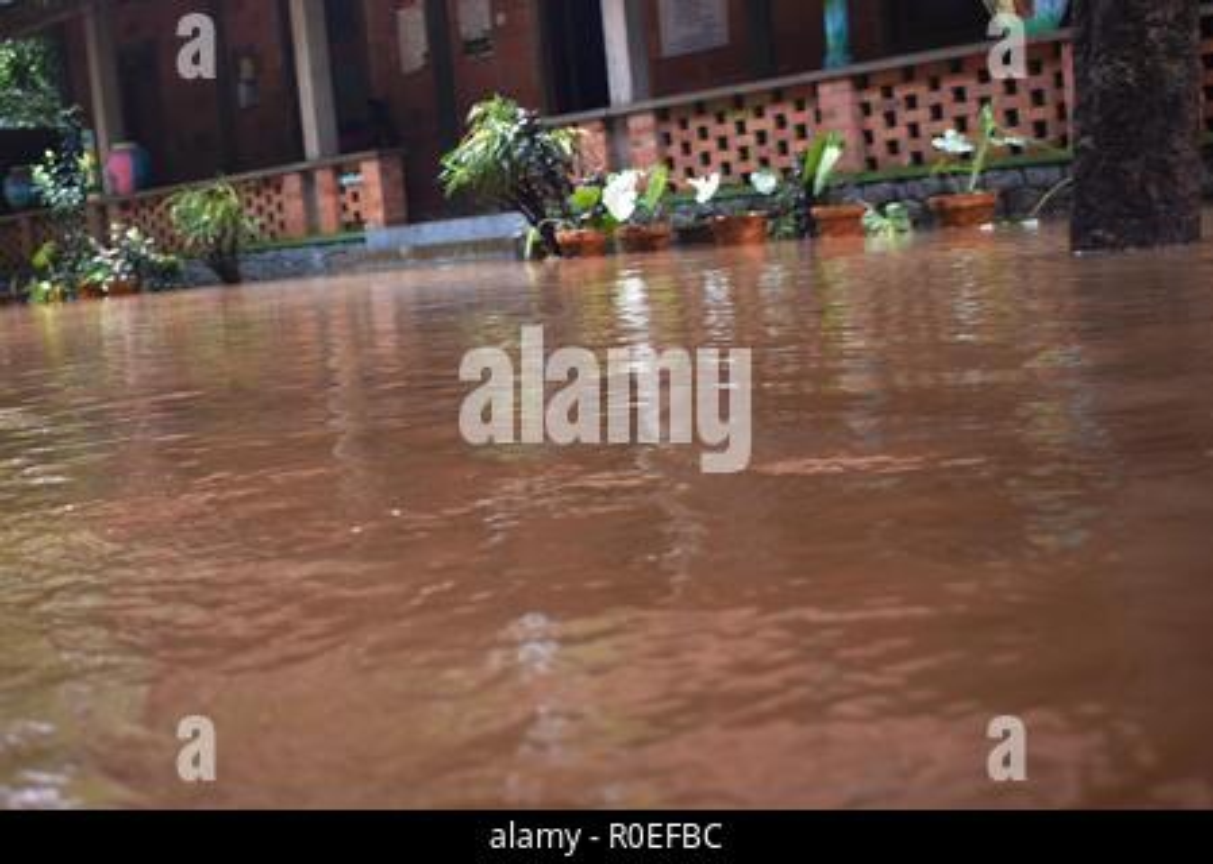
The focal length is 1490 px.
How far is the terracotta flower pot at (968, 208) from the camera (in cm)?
895.3
